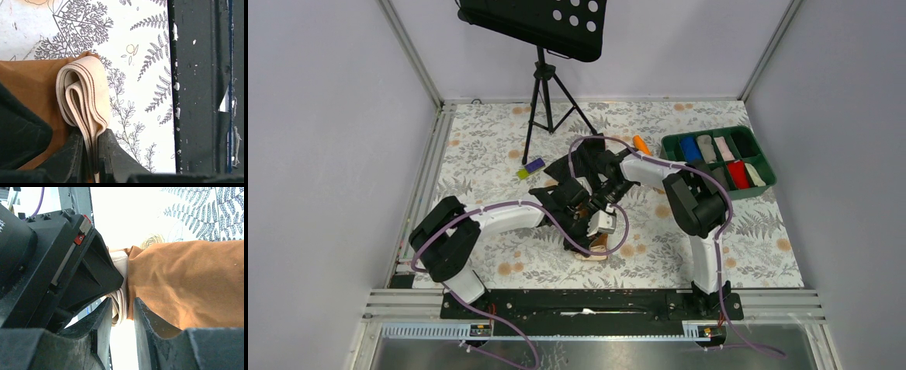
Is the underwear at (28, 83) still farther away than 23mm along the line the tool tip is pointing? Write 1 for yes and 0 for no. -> 0
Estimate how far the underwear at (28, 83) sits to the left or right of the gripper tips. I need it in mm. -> 38mm to the left
